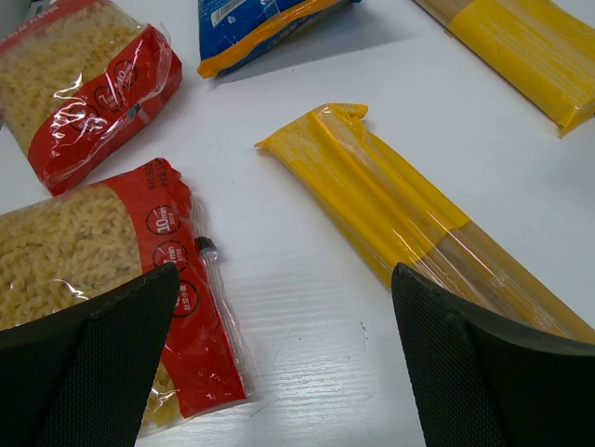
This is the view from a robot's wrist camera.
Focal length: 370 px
Q1. Is the bag at pixel (87, 74) farther from the left or right edge of the photo?
A1. right

Q2. Suppose the yellow packet at pixel (389, 211) is slid to the right in the camera's view while the gripper stays still. Relative to the gripper, is the yellow packet at pixel (389, 211) moving toward it or away from it?
A2. away from it

Q3. Sweeping your eyes across from the right edge, would the yellow packet at pixel (389, 211) be seen after or before the midpoint?
A3. before

